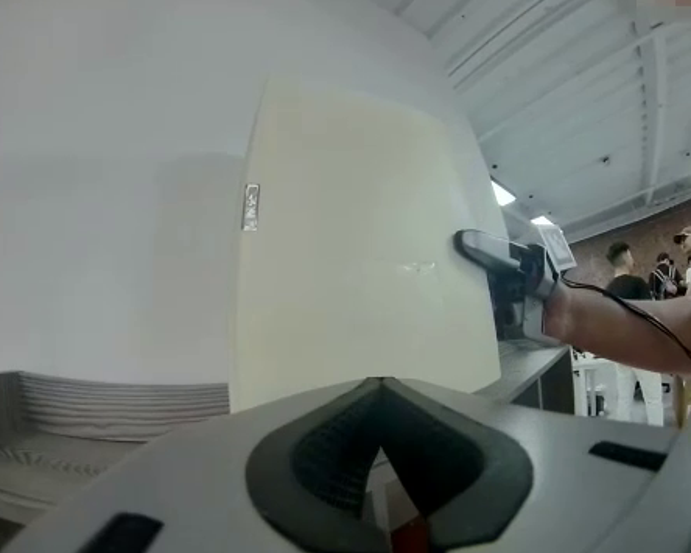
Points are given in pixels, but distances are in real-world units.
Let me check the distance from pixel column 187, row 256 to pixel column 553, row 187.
About 406.0 cm

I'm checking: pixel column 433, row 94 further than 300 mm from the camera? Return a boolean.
True

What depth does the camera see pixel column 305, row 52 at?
About 40.2 cm

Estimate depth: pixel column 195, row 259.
About 24.0 cm

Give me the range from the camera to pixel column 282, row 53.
About 36.8 cm

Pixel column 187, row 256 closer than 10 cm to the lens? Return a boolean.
False

